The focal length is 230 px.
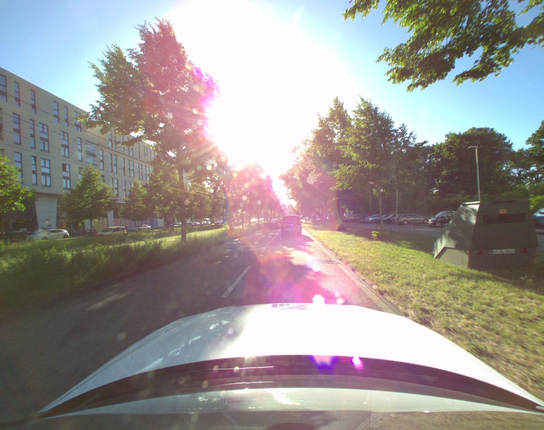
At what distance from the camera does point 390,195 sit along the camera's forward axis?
6313 centimetres

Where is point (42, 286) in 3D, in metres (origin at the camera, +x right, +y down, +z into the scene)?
(-4.34, 1.35, 4.62)

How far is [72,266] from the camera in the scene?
574 centimetres

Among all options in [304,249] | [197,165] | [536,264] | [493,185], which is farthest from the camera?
[493,185]

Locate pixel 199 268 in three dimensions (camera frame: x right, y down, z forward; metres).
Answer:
(-2.31, 1.69, 7.52)

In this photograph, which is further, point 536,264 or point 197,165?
point 197,165

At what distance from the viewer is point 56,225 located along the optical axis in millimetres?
43407

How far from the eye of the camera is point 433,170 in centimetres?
6608

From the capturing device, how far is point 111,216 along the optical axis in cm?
5588

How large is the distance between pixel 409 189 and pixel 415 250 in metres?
61.8

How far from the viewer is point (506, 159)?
4875cm

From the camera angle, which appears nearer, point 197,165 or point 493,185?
point 197,165

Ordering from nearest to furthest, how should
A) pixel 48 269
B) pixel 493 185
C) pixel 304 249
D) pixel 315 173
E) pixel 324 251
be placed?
pixel 48 269 < pixel 324 251 < pixel 304 249 < pixel 315 173 < pixel 493 185

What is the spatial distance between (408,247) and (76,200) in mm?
38661

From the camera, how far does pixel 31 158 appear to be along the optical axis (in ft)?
125

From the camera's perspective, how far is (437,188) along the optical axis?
231 ft

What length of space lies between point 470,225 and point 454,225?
24.7 inches

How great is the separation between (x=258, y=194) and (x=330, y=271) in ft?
94.3

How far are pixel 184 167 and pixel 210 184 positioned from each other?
8769mm

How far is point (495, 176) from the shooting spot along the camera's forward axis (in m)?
52.8

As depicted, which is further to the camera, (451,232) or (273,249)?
(273,249)

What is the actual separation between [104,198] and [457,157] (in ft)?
237

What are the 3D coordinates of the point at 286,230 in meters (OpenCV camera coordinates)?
(1.19, 1.23, 18.05)
